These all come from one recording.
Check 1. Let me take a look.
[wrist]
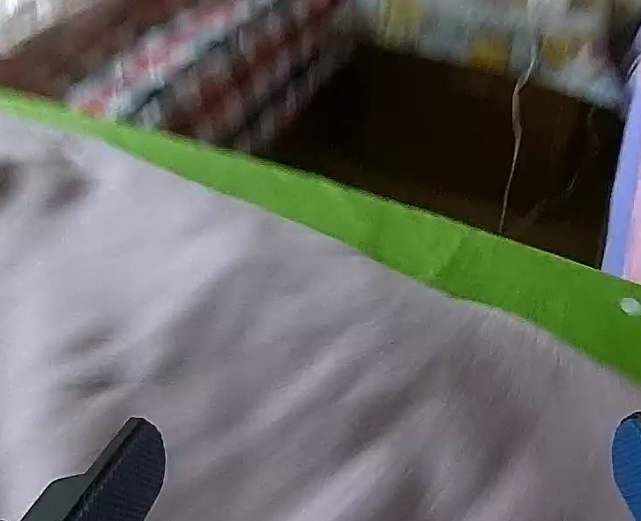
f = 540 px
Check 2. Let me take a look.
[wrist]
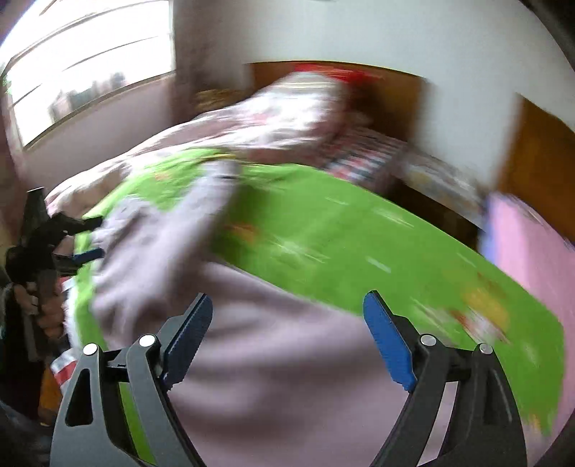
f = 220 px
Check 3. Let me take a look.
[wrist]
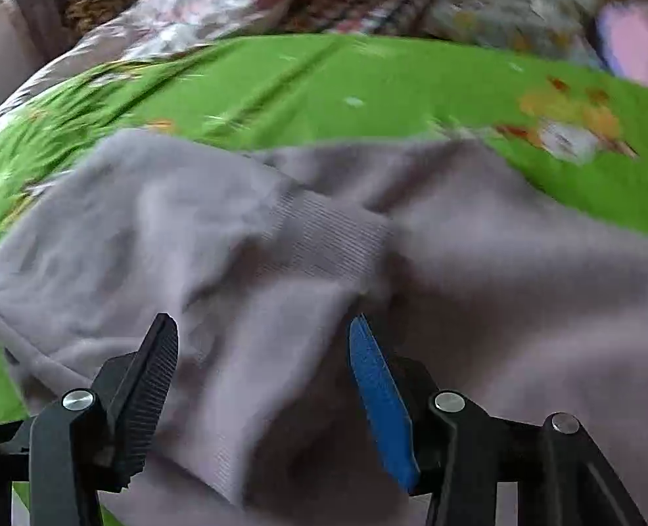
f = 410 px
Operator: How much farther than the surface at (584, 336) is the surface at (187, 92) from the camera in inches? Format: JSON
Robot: {"value_in": 10.7}
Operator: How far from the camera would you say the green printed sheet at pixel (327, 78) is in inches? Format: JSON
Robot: {"value_in": 15.6}
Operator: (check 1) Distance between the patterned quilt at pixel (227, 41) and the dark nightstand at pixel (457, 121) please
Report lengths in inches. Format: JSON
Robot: {"value_in": 20.1}
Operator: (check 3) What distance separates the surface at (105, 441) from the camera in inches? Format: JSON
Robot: {"value_in": 2.5}
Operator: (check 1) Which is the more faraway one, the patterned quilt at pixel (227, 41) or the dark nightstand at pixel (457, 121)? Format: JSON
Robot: {"value": "dark nightstand"}
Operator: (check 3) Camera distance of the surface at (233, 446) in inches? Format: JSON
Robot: {"value_in": 5.5}
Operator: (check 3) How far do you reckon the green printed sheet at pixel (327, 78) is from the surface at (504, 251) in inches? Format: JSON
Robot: {"value_in": 11.2}
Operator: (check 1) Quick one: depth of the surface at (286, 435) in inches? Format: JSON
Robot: {"value_in": 7.5}
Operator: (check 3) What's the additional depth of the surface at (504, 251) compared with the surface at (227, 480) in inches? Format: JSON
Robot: {"value_in": 2.6}
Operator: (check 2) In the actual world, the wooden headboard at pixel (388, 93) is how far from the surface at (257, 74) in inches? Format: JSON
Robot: {"value_in": 48.2}
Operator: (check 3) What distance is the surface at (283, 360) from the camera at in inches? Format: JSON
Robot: {"value_in": 6.2}
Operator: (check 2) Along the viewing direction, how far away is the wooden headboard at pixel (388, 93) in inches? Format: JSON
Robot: {"value_in": 44.0}
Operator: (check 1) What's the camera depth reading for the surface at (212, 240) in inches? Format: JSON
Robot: {"value_in": 10.4}
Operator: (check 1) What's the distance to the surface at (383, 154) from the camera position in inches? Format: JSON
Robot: {"value_in": 50.1}
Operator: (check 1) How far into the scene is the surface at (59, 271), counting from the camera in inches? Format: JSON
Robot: {"value_in": 10.2}
